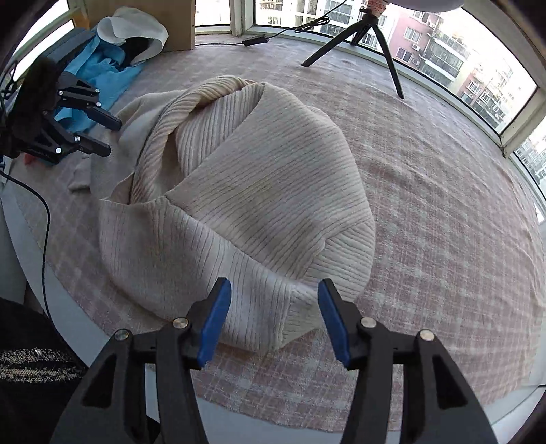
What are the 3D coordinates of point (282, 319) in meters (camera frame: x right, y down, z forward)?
(0.005, 0.052, 0.111)

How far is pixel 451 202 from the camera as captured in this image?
190mm

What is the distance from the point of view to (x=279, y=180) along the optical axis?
136 millimetres

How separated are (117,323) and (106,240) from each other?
0.07 metres

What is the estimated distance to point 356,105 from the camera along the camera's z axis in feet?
0.78

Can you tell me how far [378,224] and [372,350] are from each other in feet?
0.46

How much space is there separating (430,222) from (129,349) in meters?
0.26

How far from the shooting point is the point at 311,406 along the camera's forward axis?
0.12m

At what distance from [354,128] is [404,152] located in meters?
0.07

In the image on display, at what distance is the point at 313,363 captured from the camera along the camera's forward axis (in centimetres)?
13.5

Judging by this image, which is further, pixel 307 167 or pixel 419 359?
pixel 307 167

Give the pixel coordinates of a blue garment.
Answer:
(102, 73)

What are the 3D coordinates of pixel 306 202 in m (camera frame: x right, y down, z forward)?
(0.021, -0.016, 0.133)

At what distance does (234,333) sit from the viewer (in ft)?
0.38

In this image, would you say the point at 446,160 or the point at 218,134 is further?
the point at 446,160

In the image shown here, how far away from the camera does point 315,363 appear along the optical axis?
0.443ft

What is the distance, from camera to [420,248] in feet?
0.55

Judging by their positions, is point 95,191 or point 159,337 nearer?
point 159,337
